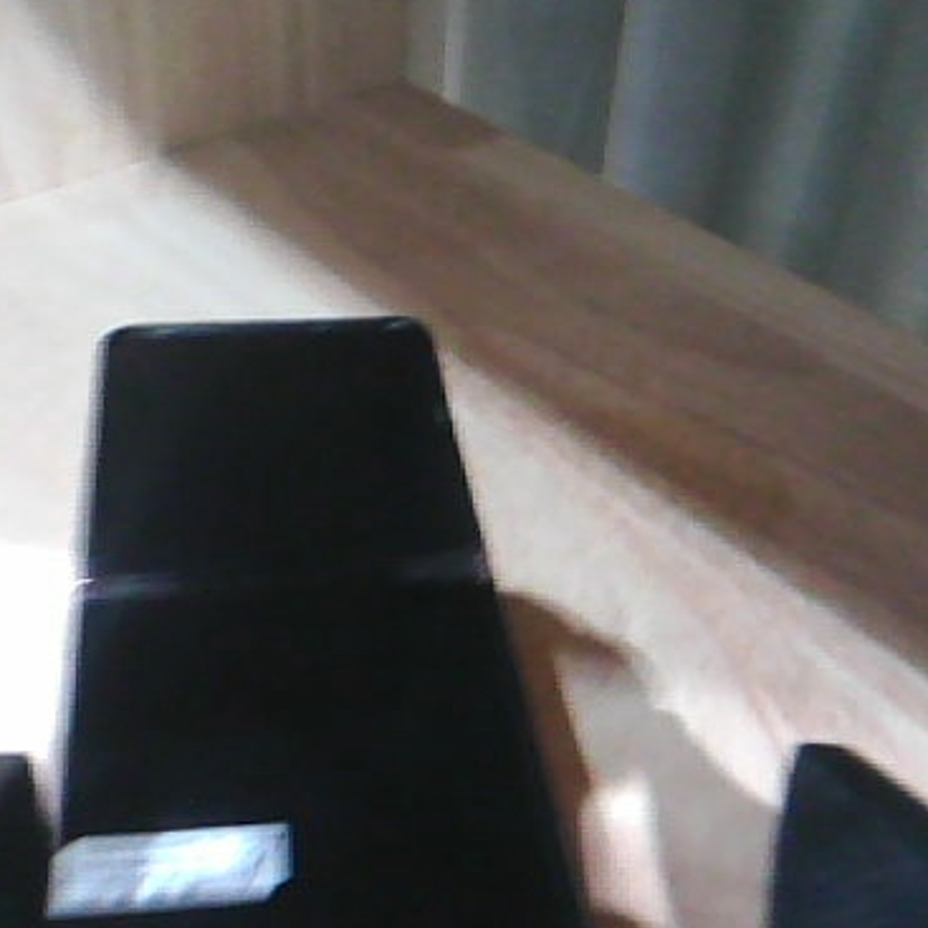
<question>Right or left: which way to slide the gripper toward the phone?</question>
<answer>Left, judging by the image.</answer>
<question>Given the gripper's current pointing direction, how far ahead of the fingertips is the phone, in centimetres?</question>
<answer>10.2 cm.</answer>
